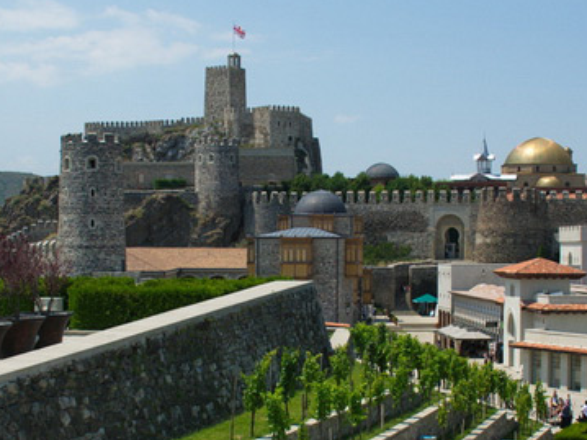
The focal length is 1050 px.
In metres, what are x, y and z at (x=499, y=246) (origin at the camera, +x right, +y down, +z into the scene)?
(10.03, 1.28, 50.87)

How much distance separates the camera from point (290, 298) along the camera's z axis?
18423mm

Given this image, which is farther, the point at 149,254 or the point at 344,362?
the point at 149,254

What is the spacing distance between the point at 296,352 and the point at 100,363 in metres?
4.50

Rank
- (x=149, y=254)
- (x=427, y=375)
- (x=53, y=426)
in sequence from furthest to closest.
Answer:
(x=149, y=254) > (x=427, y=375) > (x=53, y=426)

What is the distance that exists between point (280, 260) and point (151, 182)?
112ft

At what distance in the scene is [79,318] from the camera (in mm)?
19348

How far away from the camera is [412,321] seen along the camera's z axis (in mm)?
45979

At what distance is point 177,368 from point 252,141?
198 feet

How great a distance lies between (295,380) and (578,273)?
19.9 meters

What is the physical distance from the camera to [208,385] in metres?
14.3

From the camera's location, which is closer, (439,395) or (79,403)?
(79,403)

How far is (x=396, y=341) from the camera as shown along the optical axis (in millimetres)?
20654

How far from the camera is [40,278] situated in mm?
19082

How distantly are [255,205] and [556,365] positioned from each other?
24940mm

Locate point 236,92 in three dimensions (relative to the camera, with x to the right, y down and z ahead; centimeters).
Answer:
(-393, -880, 7341)

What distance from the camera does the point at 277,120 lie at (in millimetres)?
72062

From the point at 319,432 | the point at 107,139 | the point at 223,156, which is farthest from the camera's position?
the point at 223,156

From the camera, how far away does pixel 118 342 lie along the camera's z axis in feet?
40.8

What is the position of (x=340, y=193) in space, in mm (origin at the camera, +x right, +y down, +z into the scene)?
(2640, -1426, 58202)

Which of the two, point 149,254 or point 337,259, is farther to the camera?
point 149,254

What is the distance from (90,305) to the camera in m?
19.1

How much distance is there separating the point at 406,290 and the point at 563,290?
18391 millimetres
